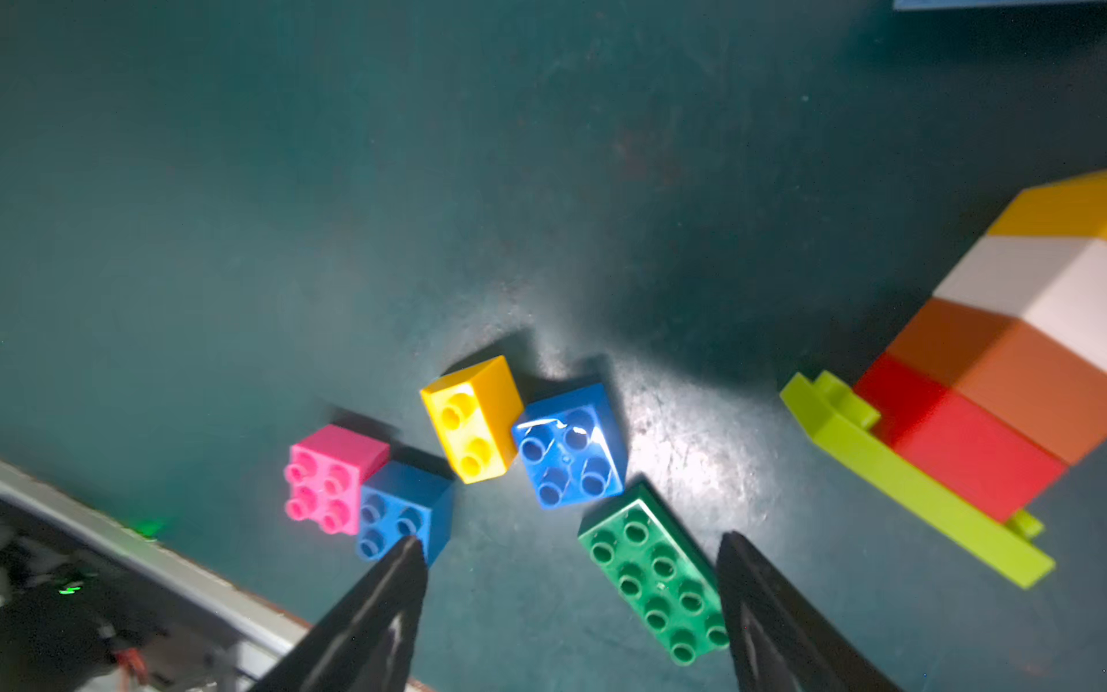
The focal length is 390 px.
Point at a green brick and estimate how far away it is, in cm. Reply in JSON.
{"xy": [655, 565], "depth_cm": 14.5}
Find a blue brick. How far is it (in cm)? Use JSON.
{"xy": [567, 433], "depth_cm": 13.0}
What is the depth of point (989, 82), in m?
0.104
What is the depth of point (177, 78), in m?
0.159
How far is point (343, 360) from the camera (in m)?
0.171
